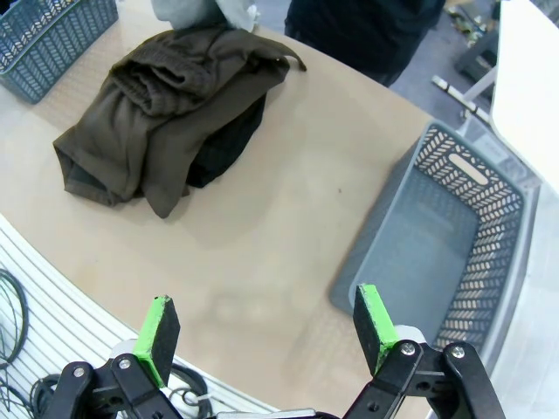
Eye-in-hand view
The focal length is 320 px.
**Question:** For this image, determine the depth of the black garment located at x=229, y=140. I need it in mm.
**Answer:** 435

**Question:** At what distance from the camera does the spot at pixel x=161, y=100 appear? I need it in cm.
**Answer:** 35.2

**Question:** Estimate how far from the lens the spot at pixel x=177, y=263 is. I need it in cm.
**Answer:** 44.4

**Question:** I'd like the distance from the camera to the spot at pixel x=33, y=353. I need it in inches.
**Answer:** 19.1

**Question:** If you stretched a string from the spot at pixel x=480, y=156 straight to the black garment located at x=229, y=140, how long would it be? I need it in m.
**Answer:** 0.379

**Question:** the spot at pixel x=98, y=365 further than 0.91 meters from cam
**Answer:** no

